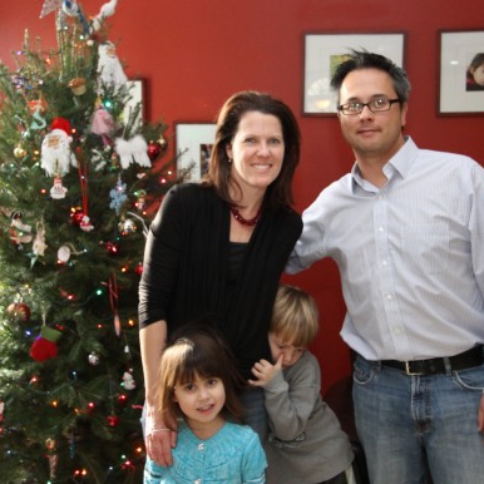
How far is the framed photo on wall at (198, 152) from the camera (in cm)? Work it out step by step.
Edges: (195, 123), (195, 181)
Actual span ≈ 34.3 cm
Apparent span = 181 − 123 = 58 px
Focal length ≈ 580 px
Distance = focal length × actual span ÷ apparent span = 580 × 34.3 ÷ 58 = 343.0 cm
